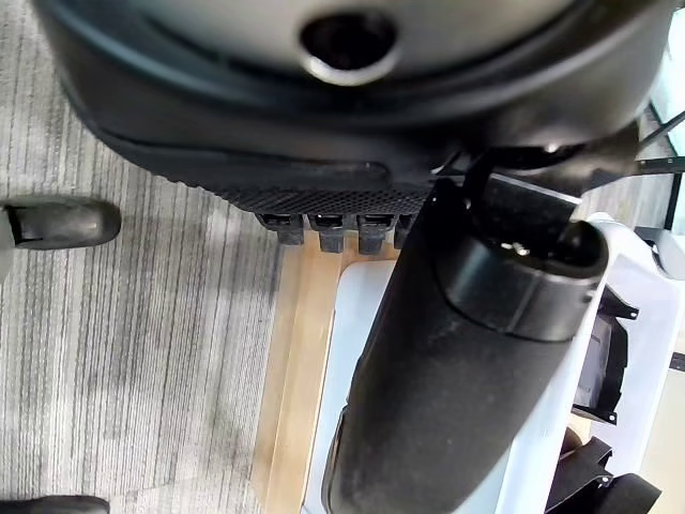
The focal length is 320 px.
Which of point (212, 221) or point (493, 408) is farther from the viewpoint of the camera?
point (212, 221)

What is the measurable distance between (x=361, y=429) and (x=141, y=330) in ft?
1.703

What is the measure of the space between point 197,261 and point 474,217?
0.522 metres

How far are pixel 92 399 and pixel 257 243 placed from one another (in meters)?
0.328

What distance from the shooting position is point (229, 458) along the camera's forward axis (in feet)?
1.953

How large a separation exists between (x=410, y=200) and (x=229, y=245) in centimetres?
48.9

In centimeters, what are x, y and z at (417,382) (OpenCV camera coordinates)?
(1.3, 2.5, 7.2)

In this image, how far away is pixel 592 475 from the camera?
35.5 cm

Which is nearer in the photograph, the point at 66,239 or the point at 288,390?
the point at 66,239

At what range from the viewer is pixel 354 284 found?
0.437m

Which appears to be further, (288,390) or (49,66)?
(288,390)

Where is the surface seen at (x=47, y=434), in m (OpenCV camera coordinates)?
(-0.438, 0.228, 0.448)

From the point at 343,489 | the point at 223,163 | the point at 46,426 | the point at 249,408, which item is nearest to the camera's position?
the point at 223,163

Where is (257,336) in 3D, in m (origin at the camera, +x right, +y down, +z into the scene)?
(-0.182, 0.117, 0.582)

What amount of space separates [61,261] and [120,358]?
15.6 centimetres

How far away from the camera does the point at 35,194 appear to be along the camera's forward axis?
397 mm

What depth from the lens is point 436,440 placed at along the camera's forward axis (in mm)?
75

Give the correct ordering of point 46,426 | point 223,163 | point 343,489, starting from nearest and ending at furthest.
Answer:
1. point 223,163
2. point 343,489
3. point 46,426

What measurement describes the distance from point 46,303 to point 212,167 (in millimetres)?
526

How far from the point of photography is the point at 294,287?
1.814ft

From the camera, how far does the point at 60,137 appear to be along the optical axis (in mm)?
396

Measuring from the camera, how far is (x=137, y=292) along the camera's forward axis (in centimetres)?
47.5

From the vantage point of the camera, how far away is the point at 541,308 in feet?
0.201
